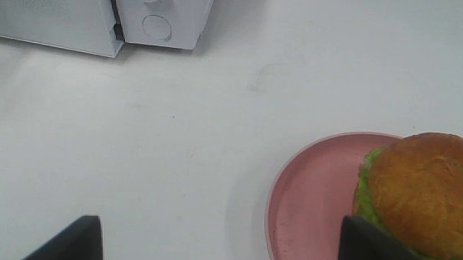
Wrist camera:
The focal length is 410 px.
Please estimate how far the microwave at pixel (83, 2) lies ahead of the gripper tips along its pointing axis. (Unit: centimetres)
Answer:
40.9 cm.
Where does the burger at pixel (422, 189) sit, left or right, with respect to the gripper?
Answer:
Right for the burger at pixel (422, 189).
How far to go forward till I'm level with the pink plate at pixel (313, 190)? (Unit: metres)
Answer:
Approx. 0.240 m.
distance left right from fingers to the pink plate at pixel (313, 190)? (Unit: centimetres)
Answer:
My estimate is 9.0 cm to the right.
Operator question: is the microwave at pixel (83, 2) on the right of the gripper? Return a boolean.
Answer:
false
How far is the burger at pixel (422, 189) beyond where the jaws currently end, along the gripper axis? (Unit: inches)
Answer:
5.1 in.
